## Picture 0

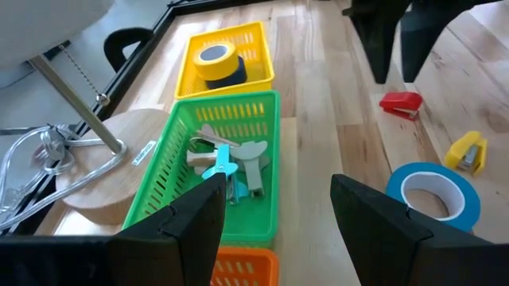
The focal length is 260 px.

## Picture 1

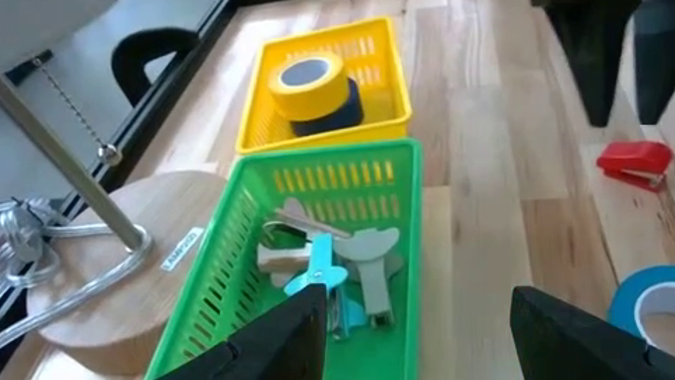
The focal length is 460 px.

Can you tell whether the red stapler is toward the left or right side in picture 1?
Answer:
right
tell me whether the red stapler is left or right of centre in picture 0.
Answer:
right
